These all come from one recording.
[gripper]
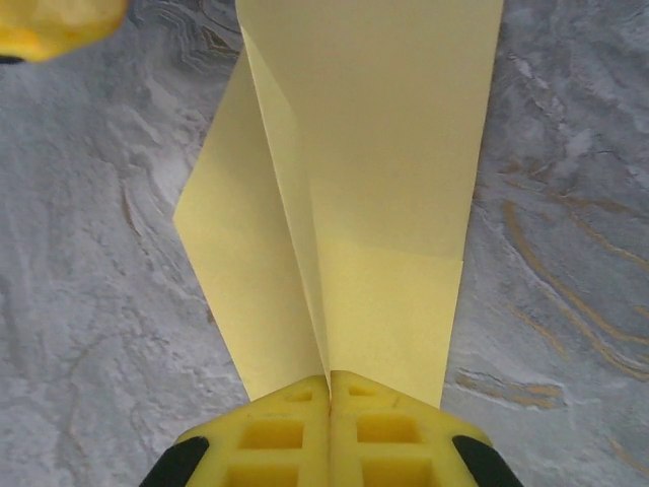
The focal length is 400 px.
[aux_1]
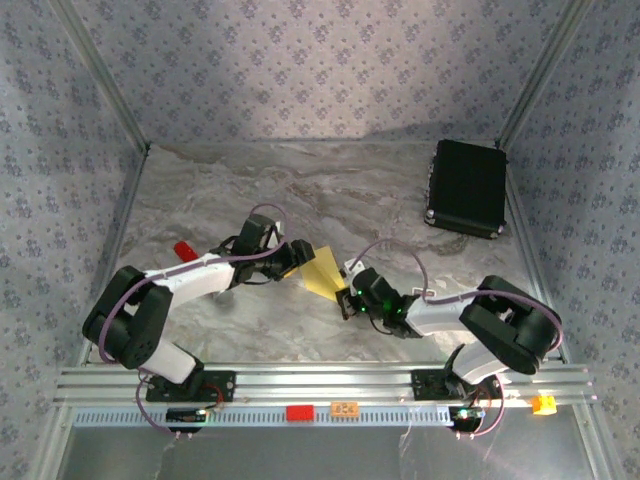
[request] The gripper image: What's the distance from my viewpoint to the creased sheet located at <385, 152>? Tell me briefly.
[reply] 12.6 cm or so.
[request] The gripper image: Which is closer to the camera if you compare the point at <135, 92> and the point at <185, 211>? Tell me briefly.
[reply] The point at <185, 211>, I think.
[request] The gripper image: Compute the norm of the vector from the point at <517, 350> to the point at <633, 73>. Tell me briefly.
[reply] ~8.9 cm
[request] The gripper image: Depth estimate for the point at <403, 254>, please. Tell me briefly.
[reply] 11.4 cm or so.
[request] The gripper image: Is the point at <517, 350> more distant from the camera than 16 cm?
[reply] no
